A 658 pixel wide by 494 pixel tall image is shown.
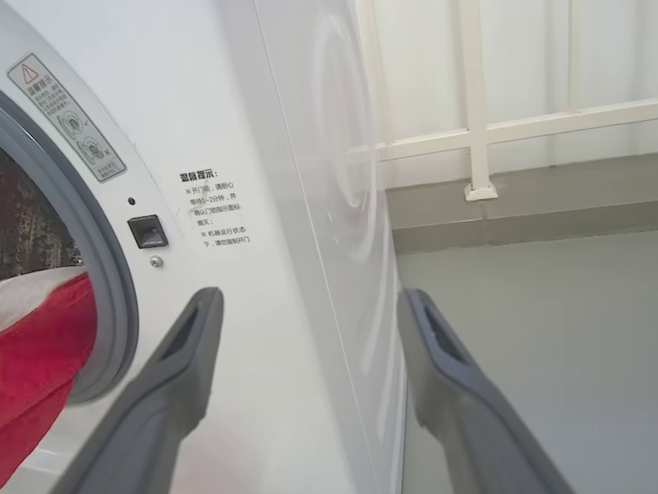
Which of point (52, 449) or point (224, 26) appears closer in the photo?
point (224, 26)

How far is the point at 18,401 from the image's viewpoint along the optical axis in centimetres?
31.8

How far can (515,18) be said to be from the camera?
0.91 m

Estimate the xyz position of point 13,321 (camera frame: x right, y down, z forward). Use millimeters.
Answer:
(-241, 57, 322)

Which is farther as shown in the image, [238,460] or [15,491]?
[15,491]

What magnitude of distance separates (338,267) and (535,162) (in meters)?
0.95

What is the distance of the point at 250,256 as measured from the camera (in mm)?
255

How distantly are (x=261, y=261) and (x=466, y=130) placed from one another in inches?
34.89

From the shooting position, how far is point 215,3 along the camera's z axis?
0.19 meters

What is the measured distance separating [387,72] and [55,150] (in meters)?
0.86

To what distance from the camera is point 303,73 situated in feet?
0.99

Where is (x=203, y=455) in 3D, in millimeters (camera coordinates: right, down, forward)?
(-102, 171, 362)

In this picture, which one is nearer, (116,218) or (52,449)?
(116,218)

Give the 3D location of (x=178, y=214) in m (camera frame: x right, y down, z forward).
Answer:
(-0.086, -0.019, 0.248)

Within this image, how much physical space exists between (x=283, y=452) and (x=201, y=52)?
0.28 meters

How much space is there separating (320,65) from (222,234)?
17.6cm

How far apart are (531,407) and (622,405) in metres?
0.12

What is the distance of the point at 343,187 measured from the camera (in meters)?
0.39

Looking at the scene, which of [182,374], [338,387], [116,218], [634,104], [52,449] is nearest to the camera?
[182,374]

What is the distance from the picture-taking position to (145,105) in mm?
219

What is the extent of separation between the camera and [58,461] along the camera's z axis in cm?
43.2

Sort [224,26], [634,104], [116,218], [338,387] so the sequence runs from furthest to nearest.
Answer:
[634,104], [338,387], [116,218], [224,26]

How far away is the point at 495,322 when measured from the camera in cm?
84.8
